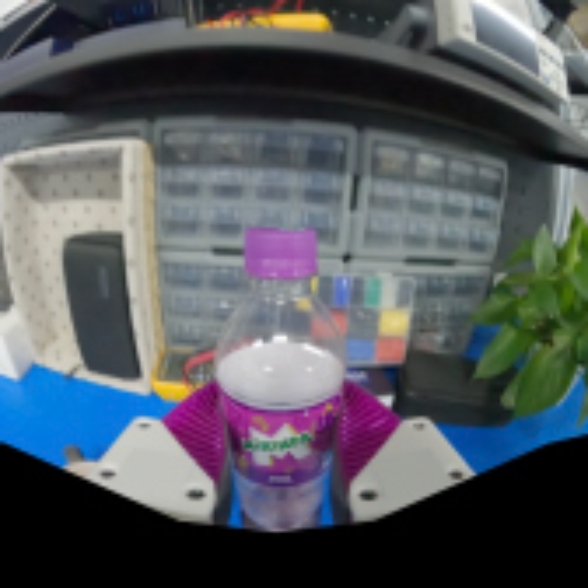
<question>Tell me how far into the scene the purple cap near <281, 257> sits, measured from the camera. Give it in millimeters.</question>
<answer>109</answer>
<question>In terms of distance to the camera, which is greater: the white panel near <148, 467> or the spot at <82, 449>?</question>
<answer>spot at <82, 449></answer>
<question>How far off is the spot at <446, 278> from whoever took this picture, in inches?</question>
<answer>18.3</answer>
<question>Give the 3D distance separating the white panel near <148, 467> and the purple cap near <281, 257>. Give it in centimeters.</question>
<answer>8.5</answer>
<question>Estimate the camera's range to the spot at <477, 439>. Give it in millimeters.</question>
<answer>346</answer>
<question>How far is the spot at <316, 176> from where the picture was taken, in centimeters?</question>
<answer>38.5</answer>
